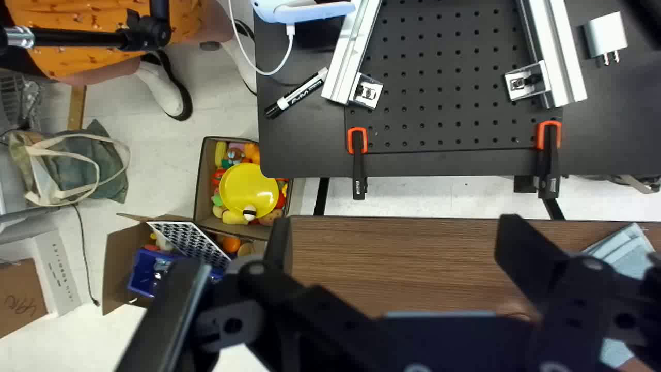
Operator: Which is nearer to us in this shot, the point at (444, 211) or the point at (564, 327)?
Robot: the point at (564, 327)
Operator: Range to the point at (430, 322)?
Robot: 9.4 centimeters
Operator: Kindly provide the distance between the point at (430, 322) and the point at (564, 327).
Robot: 2.9 centimeters
Operator: What distance separates the point at (530, 312) from the camera?
Robot: 61.6 centimeters
Operator: i need the depth for the point at (636, 48)
Robot: 54.9 centimeters
Operator: Could you estimate how far the point at (501, 247) is from the camera?
Robot: 15.7 centimeters
Operator: Can you tell how far the point at (459, 259) is from the camera?
Robot: 62.2 centimeters
Operator: The point at (530, 312) and the point at (636, 48): distance?
Robot: 42.7 centimeters
